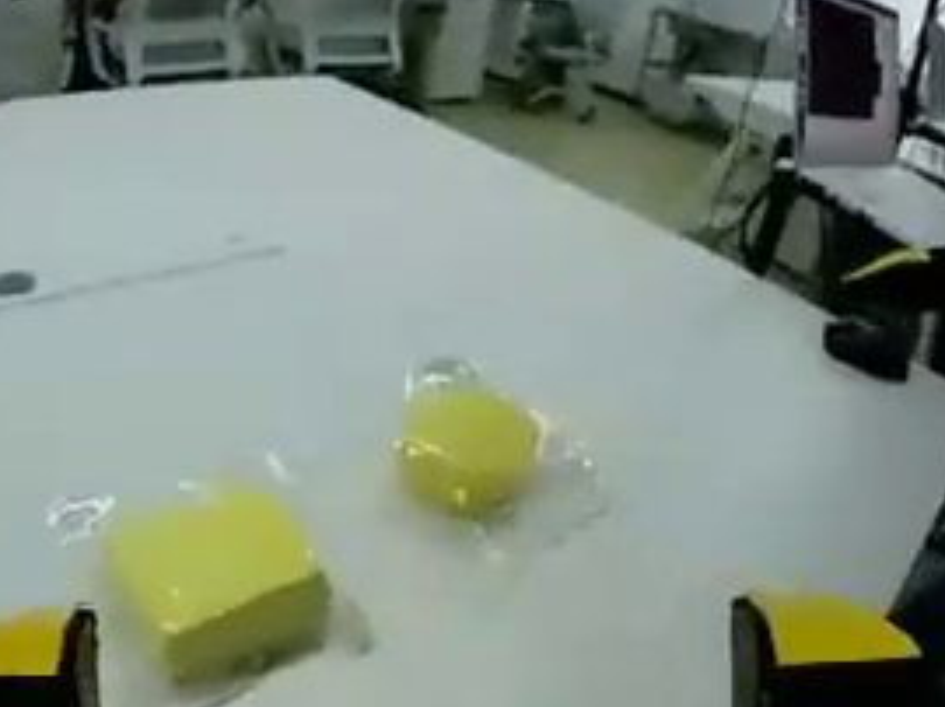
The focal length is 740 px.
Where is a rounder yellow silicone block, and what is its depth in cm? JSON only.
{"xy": [467, 442], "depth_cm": 40.7}
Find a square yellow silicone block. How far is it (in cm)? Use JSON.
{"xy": [218, 575], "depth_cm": 29.3}
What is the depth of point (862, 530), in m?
0.418
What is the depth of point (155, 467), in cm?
40.1
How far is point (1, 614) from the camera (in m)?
0.286
